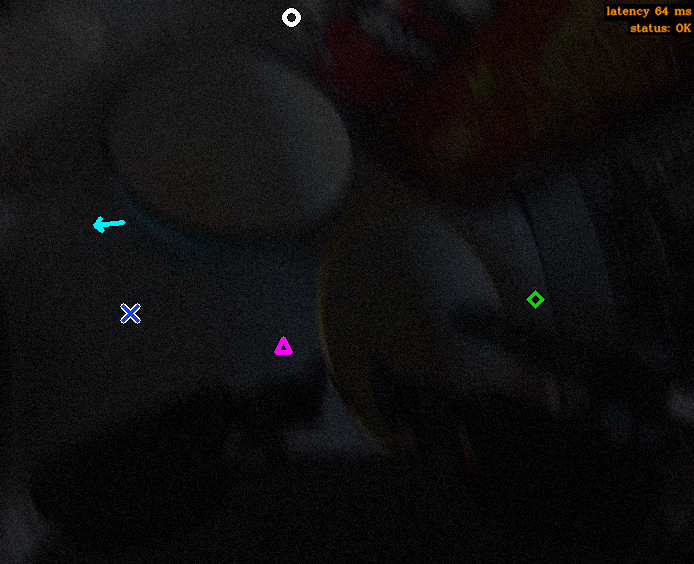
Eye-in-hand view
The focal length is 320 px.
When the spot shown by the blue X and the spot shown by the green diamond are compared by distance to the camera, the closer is the spot shown by the blue X.
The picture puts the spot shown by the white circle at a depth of 174 mm.
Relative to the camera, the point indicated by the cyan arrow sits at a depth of 151 mm.
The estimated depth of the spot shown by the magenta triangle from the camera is 196 mm.
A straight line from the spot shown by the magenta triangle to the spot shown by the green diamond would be 285 mm long.
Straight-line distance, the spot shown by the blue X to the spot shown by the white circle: 226 mm.
